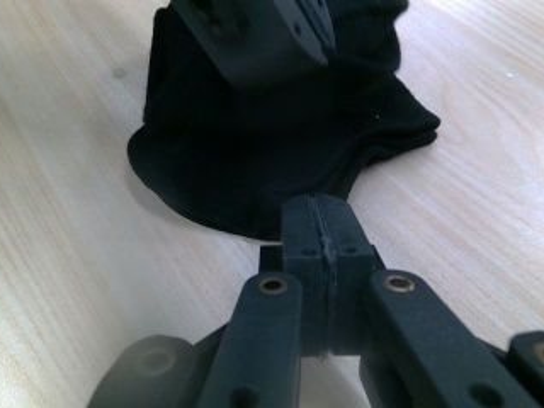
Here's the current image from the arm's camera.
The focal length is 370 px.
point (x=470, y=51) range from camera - 0.159 m
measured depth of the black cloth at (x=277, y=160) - 0.114 m
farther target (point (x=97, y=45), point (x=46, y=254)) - Point (x=97, y=45)
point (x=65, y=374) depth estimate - 0.098 m
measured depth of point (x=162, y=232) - 0.118 m
